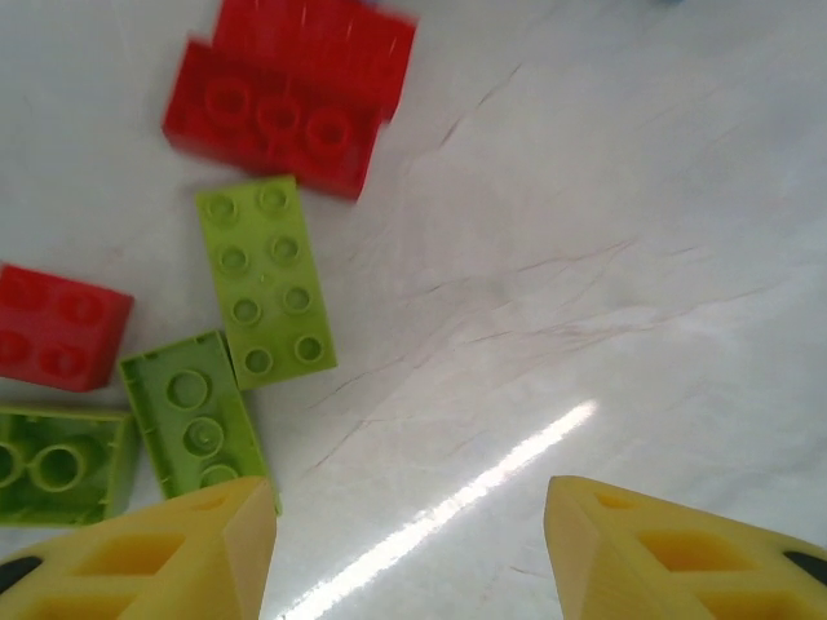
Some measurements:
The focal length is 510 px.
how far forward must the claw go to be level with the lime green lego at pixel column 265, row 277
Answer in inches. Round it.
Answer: About 3 inches along the axis.
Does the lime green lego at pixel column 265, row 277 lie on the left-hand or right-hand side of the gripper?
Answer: I'd say left.
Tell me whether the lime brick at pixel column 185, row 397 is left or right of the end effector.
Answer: Going by the photo, left.
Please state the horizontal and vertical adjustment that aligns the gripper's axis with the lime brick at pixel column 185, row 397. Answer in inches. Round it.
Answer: It's 3 inches to the left and 1 inch down.
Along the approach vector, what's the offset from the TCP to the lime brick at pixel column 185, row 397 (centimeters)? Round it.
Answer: 6 centimeters or so.
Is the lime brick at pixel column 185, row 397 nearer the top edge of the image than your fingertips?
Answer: Yes.
